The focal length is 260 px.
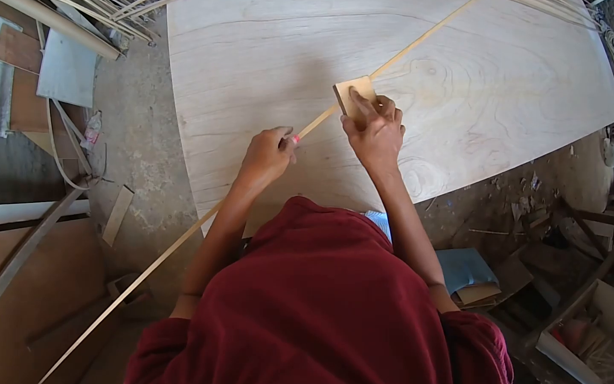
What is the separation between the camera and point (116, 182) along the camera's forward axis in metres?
1.207

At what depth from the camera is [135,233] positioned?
4.089 feet

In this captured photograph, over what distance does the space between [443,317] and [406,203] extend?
0.174 metres

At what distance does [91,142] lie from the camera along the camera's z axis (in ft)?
3.806

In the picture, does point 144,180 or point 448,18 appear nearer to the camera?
point 448,18

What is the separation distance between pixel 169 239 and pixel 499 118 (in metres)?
1.546

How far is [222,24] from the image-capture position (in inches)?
19.87

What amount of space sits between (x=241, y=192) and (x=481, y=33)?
0.822 m

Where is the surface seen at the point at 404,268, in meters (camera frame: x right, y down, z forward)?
(0.104, 0.082, 0.259)

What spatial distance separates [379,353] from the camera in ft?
0.565

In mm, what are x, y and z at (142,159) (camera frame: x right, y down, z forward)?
(-893, -171, 1221)

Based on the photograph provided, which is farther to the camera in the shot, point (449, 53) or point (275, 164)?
point (449, 53)

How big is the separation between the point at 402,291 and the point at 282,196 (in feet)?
1.144

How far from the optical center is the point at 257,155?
1.109ft

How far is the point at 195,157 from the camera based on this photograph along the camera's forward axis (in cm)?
51.5

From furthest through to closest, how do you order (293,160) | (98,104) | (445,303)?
(98,104) > (293,160) > (445,303)

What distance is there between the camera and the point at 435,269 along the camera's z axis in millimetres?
358

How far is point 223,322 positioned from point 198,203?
0.370 m

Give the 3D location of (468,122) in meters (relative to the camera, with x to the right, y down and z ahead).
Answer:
(0.419, -0.175, 0.569)

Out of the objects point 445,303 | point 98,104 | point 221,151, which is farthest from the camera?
point 98,104

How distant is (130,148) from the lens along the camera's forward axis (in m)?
1.213

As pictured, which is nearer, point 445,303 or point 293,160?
point 445,303

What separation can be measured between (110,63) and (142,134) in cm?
58.7
